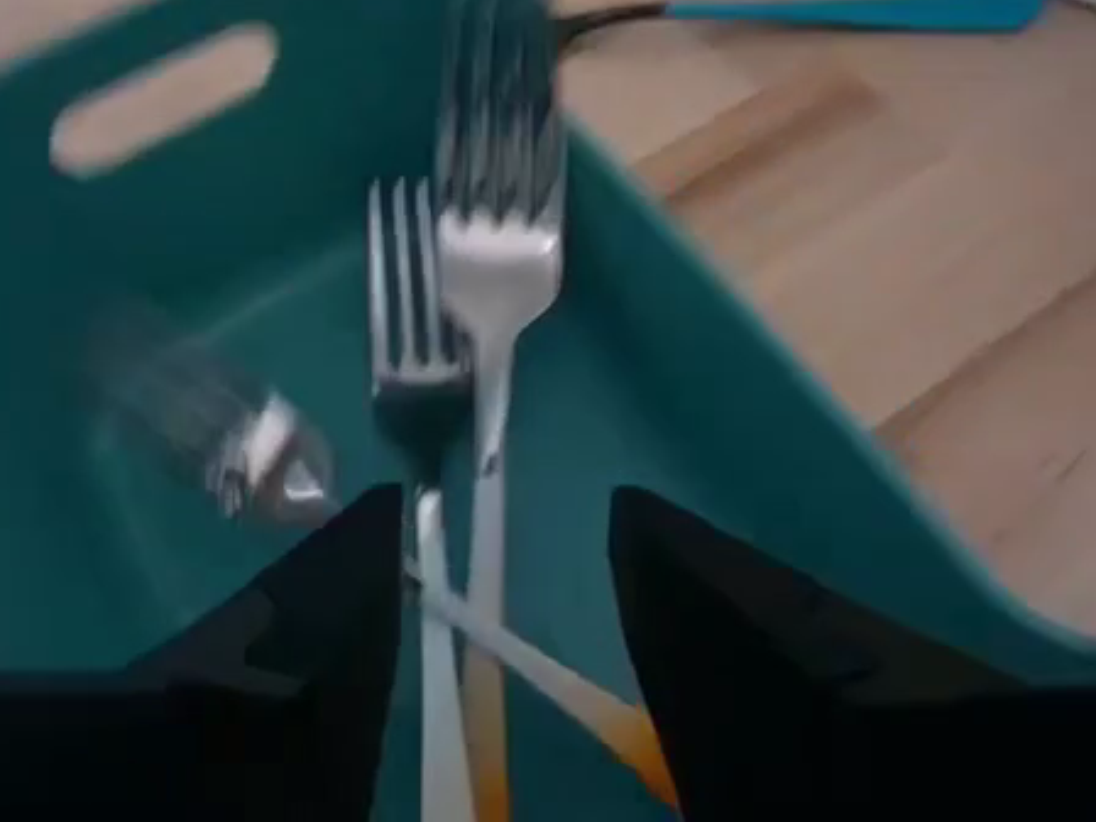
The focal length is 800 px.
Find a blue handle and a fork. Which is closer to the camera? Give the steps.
Blue handle: at (996, 3), depth ≈ 23.1 cm
Fork: at (422, 370), depth ≈ 17.0 cm
Comparison: 17.0 < 23.1
Closer to the camera: fork
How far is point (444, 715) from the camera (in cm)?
14.4
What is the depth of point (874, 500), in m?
0.131
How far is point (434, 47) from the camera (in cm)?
16.5
